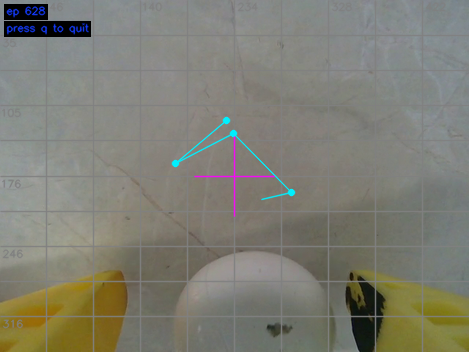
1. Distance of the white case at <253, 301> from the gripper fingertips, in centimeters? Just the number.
1.8
